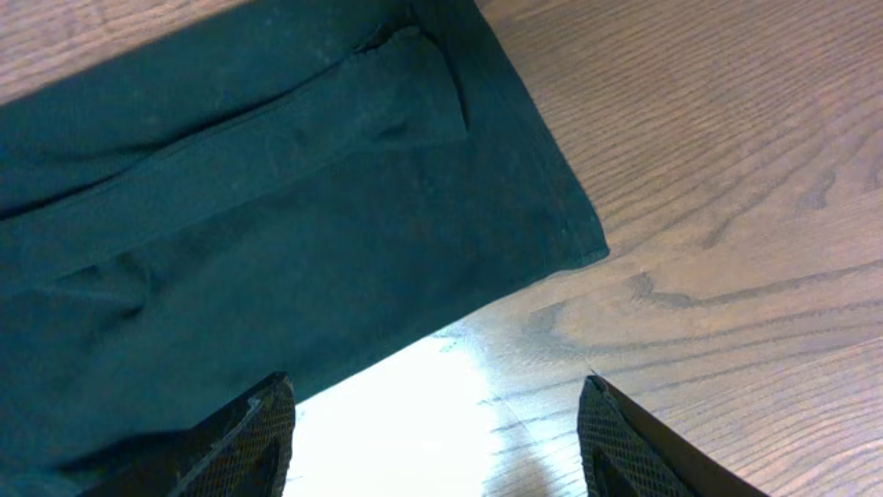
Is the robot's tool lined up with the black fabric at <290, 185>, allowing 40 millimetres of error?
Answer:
No
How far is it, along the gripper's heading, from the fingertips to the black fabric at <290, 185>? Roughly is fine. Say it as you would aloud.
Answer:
Two hundred seven millimetres
